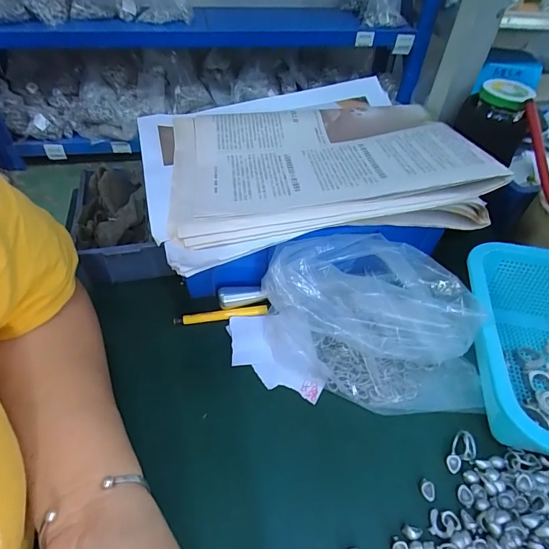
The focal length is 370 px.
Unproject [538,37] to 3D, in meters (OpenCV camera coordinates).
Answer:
(1.198, -1.076, 1.691)

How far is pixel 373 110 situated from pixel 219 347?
312 mm

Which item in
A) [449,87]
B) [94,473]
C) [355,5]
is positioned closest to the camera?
[94,473]

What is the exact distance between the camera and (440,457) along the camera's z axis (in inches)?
11.33

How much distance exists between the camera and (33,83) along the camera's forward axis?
2.038m

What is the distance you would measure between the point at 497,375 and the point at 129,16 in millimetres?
2541

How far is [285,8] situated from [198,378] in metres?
2.201

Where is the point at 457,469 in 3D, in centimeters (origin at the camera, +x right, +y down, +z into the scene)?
(13.8, 14.7, 28.0)

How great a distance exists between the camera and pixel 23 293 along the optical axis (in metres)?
0.222

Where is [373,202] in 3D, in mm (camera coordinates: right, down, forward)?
(79, -58, 300)

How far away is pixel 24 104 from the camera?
196.5 centimetres

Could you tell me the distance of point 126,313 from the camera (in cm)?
36.8

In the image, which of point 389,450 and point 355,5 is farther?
point 355,5

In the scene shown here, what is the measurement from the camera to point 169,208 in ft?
1.061

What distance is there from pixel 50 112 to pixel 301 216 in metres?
2.215

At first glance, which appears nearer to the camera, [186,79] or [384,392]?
[384,392]

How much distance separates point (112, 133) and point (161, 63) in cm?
46.3

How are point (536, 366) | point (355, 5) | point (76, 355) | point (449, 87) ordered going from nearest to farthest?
point (76, 355)
point (536, 366)
point (449, 87)
point (355, 5)

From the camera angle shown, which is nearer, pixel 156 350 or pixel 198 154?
pixel 156 350

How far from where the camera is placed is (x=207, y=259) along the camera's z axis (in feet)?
0.937

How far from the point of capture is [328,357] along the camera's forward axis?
1.096 feet

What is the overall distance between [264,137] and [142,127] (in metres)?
0.147

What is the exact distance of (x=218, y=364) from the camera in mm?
334
